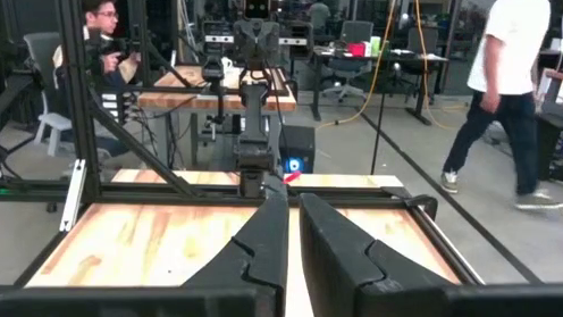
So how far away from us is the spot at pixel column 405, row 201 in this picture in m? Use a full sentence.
From where the picture was taken, the spot at pixel column 405, row 201 is about 0.876m away.
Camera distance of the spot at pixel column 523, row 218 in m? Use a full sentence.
Looking through the camera, the spot at pixel column 523, row 218 is about 2.551m away.
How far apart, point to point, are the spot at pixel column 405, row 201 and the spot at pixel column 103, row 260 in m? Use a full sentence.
The segment joining the spot at pixel column 405, row 201 and the spot at pixel column 103, row 260 has a length of 0.652m.
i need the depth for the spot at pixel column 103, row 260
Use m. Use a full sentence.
The scene depth at the spot at pixel column 103, row 260 is 0.640m.
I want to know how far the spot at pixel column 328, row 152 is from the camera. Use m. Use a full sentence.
From the viewpoint of this photo, the spot at pixel column 328, row 152 is 3.508m away.
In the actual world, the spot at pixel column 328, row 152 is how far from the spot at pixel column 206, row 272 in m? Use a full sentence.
The spot at pixel column 328, row 152 and the spot at pixel column 206, row 272 are 3.475m apart.
